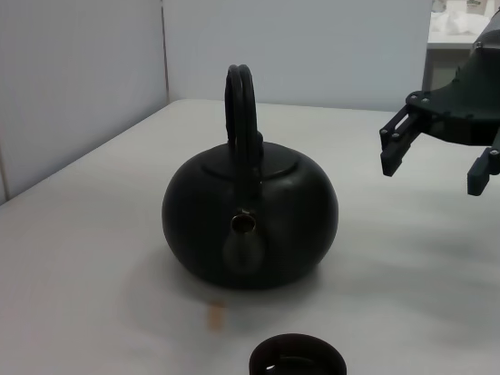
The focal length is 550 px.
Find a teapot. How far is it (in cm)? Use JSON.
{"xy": [251, 224], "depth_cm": 36.2}
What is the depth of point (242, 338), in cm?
36.1
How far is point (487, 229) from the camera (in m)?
0.49
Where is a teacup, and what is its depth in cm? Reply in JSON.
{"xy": [298, 366], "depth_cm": 32.3}
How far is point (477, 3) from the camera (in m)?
1.98
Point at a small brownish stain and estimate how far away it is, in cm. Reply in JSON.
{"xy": [214, 316], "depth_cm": 38.2}
